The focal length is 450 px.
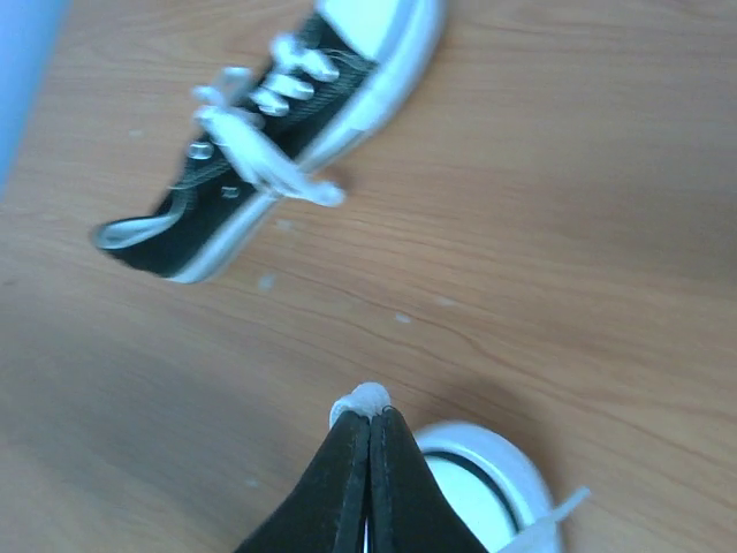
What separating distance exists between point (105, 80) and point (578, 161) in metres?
0.45

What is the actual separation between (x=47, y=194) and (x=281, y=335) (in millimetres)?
344

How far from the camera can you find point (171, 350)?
32.3 cm

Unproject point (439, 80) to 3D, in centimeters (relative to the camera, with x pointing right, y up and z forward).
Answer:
(4.1, 11.3, 25.9)

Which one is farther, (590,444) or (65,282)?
(65,282)

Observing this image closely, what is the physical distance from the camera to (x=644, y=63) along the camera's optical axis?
20.8cm

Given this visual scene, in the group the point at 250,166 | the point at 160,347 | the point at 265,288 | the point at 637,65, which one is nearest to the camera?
the point at 637,65

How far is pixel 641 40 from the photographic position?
8.29 inches

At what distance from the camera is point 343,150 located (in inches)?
10.79

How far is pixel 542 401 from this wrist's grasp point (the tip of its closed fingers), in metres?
0.13

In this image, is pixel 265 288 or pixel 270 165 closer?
pixel 270 165

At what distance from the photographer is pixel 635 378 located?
7.39 inches

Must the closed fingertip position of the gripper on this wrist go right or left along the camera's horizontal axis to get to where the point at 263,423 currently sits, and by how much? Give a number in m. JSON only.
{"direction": "left", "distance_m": 0.065}

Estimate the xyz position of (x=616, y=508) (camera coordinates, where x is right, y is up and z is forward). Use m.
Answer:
(0.101, -0.095, 0.183)

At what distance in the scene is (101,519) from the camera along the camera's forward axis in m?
0.33

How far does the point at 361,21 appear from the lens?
0.790 ft

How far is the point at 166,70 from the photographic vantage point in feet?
1.29

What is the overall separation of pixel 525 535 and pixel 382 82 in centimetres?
22.2

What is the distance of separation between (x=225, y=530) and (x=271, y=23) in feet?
1.16

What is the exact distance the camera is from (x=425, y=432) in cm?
19.8

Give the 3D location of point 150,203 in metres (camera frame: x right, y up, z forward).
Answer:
(-0.179, 0.059, 0.367)

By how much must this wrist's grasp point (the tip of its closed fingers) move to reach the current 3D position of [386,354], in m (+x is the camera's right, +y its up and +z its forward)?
(0.008, -0.009, 0.148)

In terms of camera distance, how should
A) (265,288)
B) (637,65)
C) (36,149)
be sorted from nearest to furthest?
(637,65)
(265,288)
(36,149)

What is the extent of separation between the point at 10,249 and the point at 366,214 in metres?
0.42

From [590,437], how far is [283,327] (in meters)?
0.17

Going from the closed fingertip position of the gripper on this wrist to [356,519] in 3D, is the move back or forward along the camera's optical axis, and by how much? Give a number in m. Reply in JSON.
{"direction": "back", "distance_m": 0.032}

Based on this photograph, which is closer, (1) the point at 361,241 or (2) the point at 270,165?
(2) the point at 270,165
